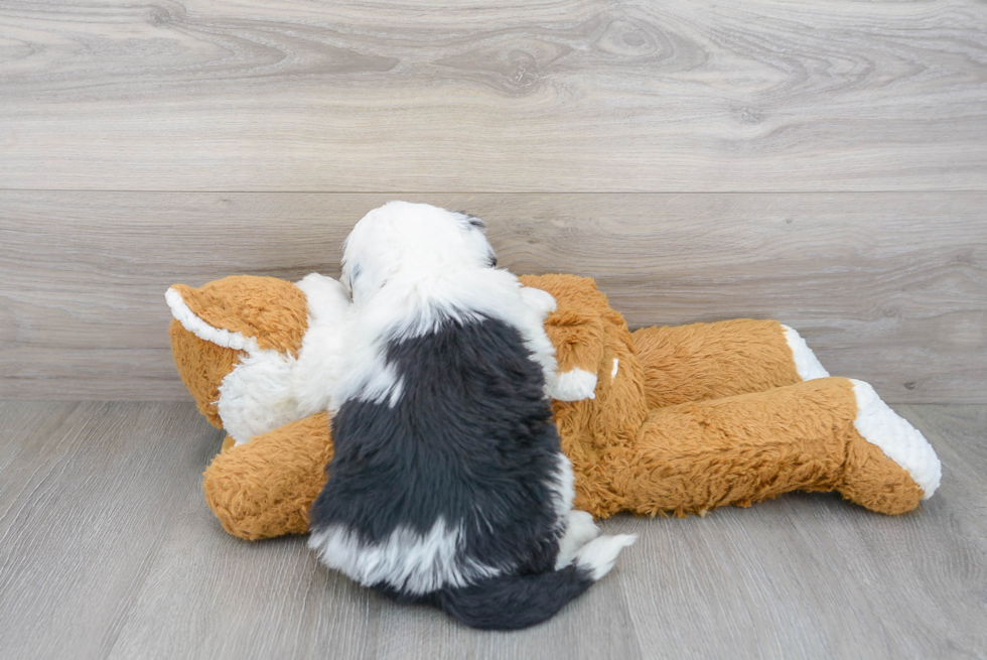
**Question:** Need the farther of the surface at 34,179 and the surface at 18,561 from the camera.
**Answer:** surface at 34,179

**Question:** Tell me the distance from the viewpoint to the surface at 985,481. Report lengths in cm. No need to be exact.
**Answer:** 88

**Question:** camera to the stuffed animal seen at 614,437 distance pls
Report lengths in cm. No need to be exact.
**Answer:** 82

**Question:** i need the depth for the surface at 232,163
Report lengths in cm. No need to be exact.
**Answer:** 90

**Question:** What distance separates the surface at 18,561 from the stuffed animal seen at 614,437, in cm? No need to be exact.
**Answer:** 49

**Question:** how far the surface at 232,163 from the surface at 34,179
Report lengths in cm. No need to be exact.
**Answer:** 19

